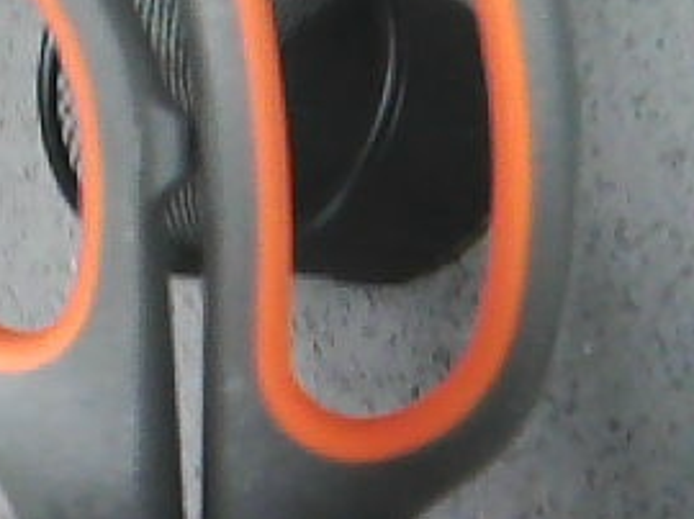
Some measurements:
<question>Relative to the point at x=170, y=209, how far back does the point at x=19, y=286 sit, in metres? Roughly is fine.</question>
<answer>approx. 0.28 metres</answer>
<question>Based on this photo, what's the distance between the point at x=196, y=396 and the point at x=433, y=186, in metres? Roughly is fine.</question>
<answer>approx. 0.08 metres</answer>
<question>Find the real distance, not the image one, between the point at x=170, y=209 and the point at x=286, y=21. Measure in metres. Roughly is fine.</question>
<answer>approx. 0.21 metres</answer>
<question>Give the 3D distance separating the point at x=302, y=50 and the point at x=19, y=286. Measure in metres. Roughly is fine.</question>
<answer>approx. 0.14 metres</answer>
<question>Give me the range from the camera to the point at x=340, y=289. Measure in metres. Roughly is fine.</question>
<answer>approx. 0.36 metres</answer>
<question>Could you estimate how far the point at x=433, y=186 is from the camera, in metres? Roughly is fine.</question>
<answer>approx. 0.29 metres</answer>
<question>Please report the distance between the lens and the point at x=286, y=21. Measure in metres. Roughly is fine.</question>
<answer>approx. 0.33 metres</answer>
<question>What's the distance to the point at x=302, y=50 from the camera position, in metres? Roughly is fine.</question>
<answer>approx. 0.32 metres</answer>
